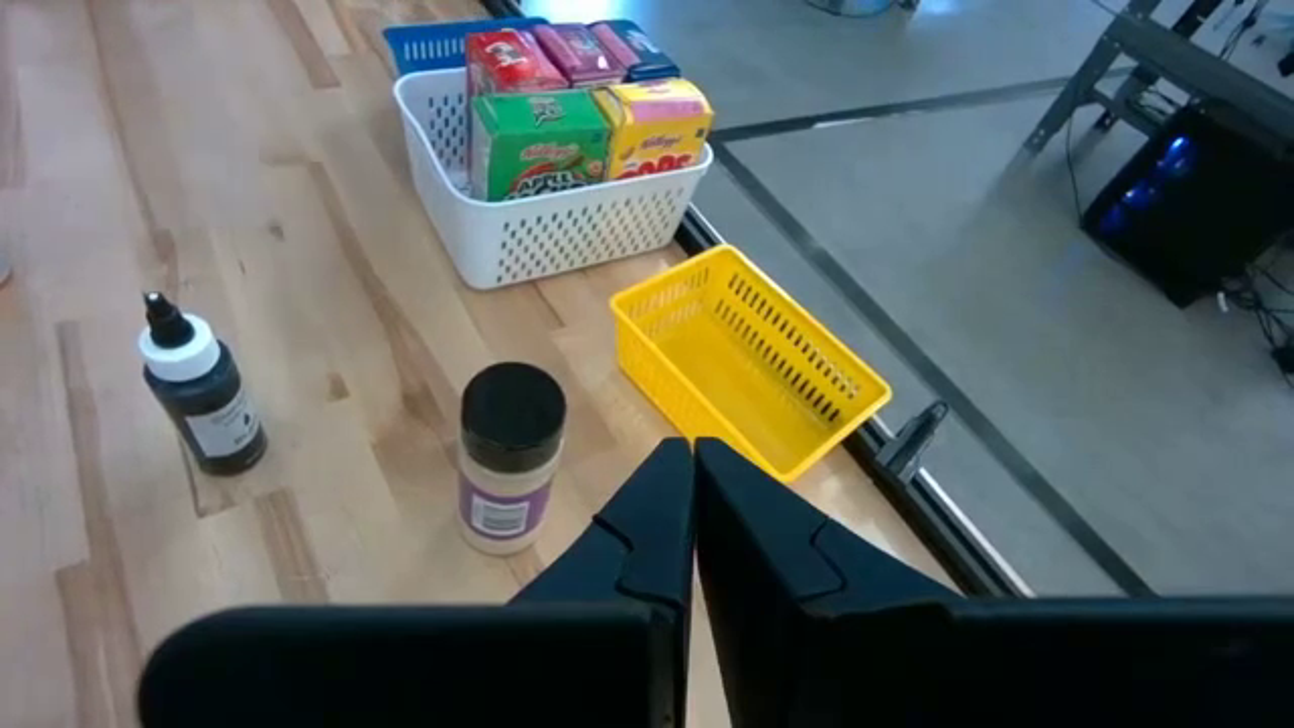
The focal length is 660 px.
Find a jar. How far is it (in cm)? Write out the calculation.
Location: (514, 403)
Edges: (460, 455), (557, 461)
Size in the image = sqrt((557 - 460)**2 + (461 - 455)**2) = 97 px
Physical size ~ 4.2 cm
Depth = focal length * physical size / size in the image = 660 * 4.2 / 97 = 28.6 cm
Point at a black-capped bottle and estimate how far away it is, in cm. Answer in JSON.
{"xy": [191, 371], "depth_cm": 28.0}
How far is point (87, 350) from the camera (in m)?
0.370
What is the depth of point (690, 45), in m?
2.596
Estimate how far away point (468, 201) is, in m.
0.383
